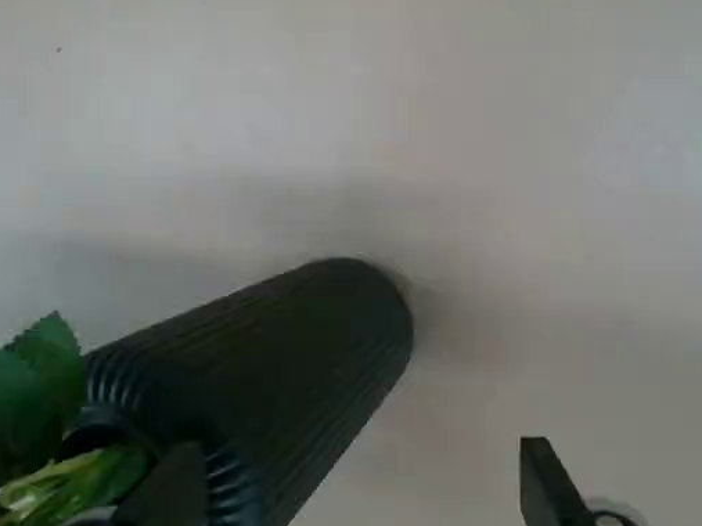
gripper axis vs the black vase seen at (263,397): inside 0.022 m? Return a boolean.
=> false
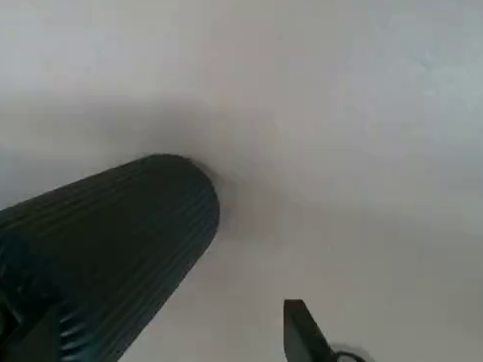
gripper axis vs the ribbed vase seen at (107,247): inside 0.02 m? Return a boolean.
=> false
